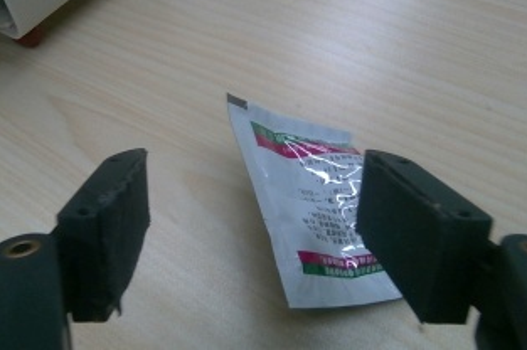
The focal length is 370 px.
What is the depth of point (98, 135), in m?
0.18
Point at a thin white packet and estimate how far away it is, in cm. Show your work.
Location: (300, 157)
Edge pixels: (289, 118), (349, 306)
Apparent size = sqrt((349 - 289)^2 + (306 - 118)^2) = 197 px
Real size ≈ 7.9 cm
Depth = focal length * real size / apparent size = 370 * 7.9 / 197 = 14.8 cm
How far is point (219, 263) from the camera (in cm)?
14.2
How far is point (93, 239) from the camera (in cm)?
6.5
